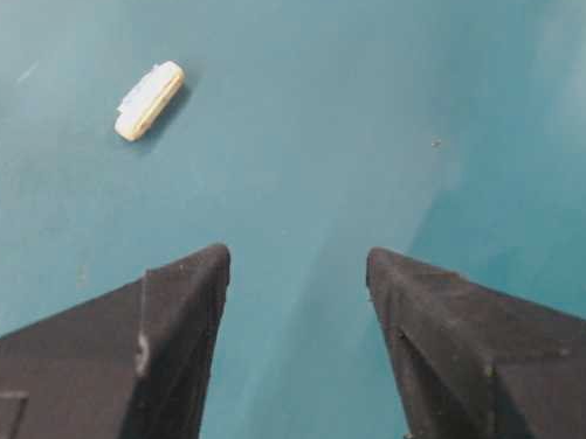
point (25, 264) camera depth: 19.6 centimeters
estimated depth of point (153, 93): 20.9 centimeters
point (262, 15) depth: 22.8 centimeters
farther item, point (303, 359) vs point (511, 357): Point (303, 359)
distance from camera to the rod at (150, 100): 20.8 centimeters
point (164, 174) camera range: 20.9 centimeters
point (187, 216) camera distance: 20.7 centimeters
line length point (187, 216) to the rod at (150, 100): 3.3 centimeters
